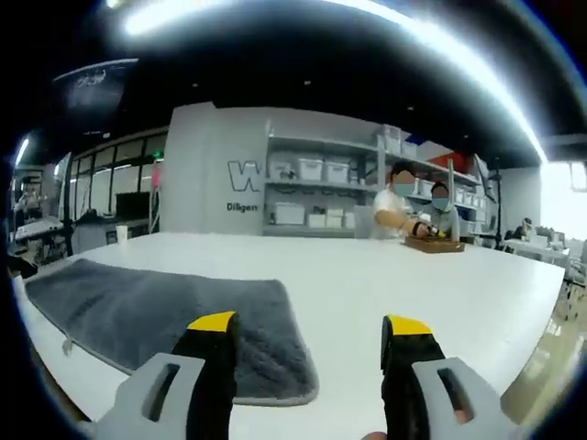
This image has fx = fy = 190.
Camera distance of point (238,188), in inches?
107.8 inches

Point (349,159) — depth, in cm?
296.8 centimetres

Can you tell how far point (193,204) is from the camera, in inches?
99.6 inches

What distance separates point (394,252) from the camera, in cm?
86.6 centimetres

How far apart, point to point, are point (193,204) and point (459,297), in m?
3.018 metres

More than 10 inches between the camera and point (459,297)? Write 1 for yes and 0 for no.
1

